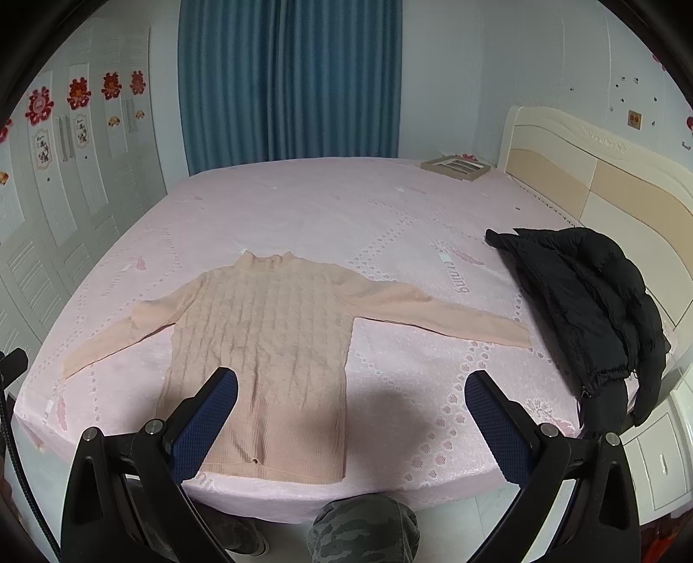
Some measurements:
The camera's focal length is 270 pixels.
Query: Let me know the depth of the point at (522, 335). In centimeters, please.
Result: I'd estimate 46.9 cm.
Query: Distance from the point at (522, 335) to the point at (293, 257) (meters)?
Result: ~0.554 m
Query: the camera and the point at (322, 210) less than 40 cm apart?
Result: no
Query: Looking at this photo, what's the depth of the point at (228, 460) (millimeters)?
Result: The camera is 282 mm from the point at (228, 460).
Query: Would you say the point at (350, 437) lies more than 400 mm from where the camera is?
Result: no
